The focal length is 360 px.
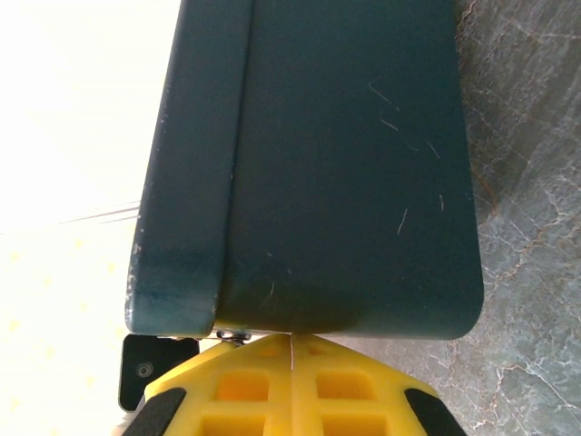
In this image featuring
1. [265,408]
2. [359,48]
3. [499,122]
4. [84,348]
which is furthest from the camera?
[84,348]

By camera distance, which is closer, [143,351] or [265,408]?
[265,408]

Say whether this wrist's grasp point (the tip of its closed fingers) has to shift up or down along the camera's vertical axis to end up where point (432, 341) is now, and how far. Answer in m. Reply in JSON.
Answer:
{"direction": "down", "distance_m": 0.024}

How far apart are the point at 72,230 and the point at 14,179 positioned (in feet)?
0.566

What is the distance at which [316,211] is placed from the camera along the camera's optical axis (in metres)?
0.070

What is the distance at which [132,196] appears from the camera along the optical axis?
0.791 metres

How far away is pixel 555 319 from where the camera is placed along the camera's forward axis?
0.105 metres

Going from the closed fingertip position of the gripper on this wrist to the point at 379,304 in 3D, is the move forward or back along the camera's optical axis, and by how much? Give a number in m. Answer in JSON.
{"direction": "back", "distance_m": 0.022}

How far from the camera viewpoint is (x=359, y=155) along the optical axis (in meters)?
0.075

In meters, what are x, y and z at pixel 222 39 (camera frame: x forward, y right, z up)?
(0.073, -0.015, 0.036)

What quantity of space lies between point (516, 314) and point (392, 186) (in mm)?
79

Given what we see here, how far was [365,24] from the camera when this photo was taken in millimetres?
85

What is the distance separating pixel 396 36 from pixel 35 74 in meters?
0.553

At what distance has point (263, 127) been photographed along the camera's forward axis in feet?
0.232

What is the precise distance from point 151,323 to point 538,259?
10.9 cm

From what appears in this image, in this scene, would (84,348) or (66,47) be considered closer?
(66,47)

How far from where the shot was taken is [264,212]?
6.7 cm

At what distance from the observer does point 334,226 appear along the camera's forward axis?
0.070 meters

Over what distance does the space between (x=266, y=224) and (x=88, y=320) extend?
0.792m

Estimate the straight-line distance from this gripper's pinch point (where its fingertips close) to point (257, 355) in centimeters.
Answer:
1.9

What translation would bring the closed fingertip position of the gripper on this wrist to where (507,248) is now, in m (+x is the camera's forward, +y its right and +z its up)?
(0.023, 0.070, 0.024)

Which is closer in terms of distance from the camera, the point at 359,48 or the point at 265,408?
the point at 265,408

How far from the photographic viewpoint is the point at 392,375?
69 millimetres

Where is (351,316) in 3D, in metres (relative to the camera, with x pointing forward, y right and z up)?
(0.071, 0.012, -0.020)

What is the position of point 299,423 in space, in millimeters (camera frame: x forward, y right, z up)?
(56, 1, -33)

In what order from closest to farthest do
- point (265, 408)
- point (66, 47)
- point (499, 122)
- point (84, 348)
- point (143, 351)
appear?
point (265, 408), point (499, 122), point (143, 351), point (66, 47), point (84, 348)

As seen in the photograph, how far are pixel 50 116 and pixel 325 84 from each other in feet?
1.993
